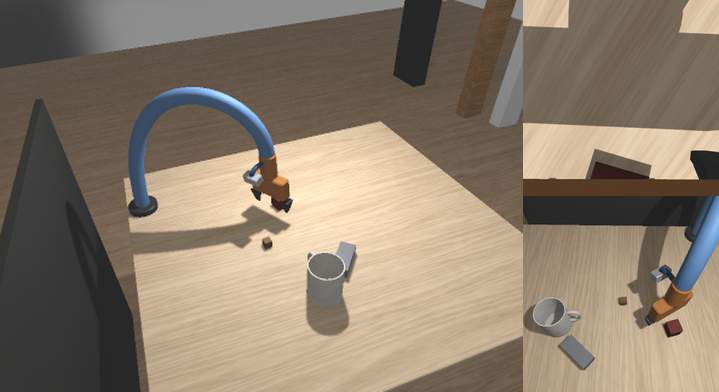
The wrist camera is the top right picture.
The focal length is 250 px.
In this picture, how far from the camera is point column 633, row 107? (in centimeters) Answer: 16.3 centimeters
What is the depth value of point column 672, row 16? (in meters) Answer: 0.149 meters
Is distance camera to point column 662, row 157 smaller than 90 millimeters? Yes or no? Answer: no
